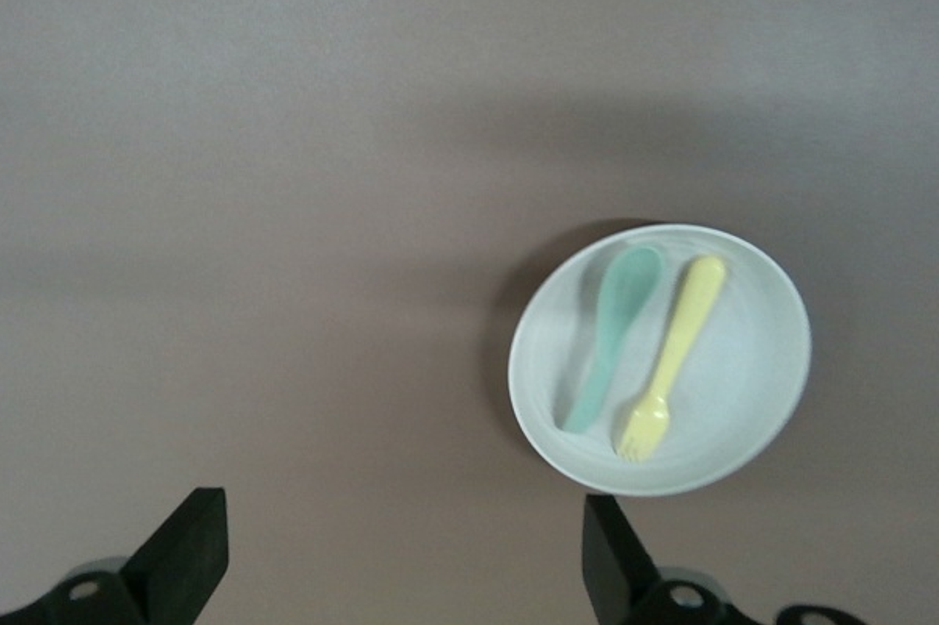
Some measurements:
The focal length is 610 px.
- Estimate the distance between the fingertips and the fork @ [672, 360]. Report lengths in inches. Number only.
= 12.1
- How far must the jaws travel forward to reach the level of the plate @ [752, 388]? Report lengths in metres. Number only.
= 0.265
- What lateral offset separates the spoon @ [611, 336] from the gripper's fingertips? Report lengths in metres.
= right 0.123
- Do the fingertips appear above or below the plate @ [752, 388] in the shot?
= below
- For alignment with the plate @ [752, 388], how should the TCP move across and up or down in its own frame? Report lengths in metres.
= right 0.230 / down 0.025
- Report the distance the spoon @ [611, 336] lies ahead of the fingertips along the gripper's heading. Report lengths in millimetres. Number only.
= 247
